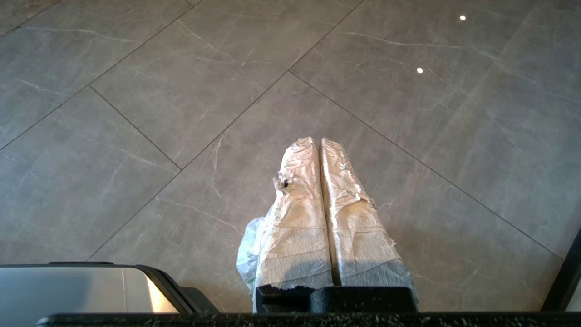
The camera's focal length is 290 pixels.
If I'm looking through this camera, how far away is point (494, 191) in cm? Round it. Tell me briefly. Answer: 73 cm, roughly.
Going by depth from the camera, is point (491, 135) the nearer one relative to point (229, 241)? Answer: No.
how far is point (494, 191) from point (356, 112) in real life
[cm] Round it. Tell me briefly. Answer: Roughly 40 cm in a straight line.
